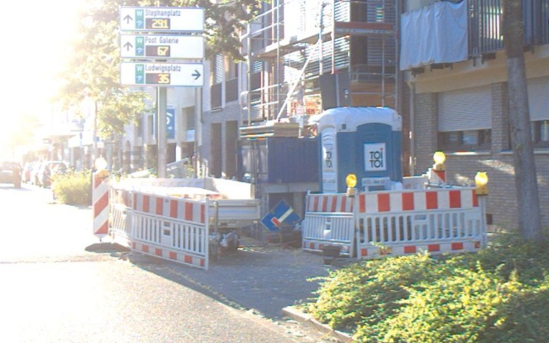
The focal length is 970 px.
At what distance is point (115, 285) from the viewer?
40.0ft

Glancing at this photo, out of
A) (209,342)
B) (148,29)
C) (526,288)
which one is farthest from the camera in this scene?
(148,29)

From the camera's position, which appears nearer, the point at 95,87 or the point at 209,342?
the point at 209,342

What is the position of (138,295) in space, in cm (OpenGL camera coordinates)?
(-159, -138, -1135)

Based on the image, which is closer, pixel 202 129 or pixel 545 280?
pixel 545 280

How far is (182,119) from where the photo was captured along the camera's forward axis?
45519 mm

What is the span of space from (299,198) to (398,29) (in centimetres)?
615

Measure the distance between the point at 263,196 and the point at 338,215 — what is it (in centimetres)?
350

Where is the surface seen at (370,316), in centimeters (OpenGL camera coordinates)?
(84, -122, -850)

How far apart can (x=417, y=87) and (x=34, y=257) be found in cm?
1045

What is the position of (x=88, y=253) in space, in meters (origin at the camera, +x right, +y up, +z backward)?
(-3.13, -1.31, -16.38)

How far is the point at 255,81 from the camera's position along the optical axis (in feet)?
114

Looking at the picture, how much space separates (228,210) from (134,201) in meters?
2.53

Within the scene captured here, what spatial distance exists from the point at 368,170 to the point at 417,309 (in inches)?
345

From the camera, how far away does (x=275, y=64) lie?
1115 inches

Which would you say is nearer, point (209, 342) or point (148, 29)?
point (209, 342)

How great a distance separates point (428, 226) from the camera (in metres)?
14.9

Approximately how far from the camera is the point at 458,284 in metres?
7.12

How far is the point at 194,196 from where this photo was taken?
1608 cm

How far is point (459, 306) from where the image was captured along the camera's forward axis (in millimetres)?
6855

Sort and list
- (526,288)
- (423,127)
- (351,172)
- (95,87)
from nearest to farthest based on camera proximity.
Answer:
(526,288) < (351,172) < (423,127) < (95,87)

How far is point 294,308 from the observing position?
9705 mm

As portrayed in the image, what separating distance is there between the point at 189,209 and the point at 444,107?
30.6 feet
